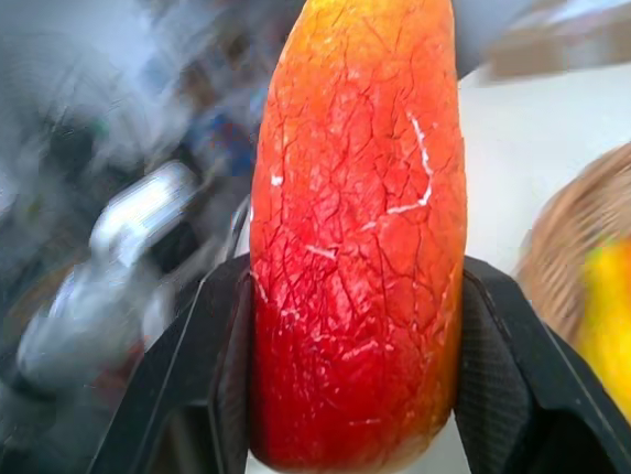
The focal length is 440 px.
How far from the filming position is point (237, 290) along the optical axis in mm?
71

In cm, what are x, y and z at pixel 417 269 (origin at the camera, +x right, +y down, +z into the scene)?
(1.6, 0.5, 6.7)

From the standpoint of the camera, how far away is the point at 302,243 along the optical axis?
0.069 meters

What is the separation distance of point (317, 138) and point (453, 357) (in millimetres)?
43

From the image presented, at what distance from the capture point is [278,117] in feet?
0.257

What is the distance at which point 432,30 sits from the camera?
3.14 inches

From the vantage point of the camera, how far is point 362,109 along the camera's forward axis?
0.073 meters

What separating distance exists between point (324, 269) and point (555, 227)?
169mm

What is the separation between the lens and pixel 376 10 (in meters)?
0.080

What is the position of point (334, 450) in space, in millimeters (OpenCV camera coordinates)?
(3, 33, 68)

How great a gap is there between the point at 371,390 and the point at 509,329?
22 mm

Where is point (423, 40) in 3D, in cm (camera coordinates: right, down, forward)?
(2.0, -3.6, 7.8)

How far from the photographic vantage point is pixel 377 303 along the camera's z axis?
6.6cm

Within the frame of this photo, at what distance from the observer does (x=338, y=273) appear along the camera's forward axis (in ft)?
0.219

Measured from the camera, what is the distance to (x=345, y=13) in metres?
0.081

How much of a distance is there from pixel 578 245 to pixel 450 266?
0.565 ft
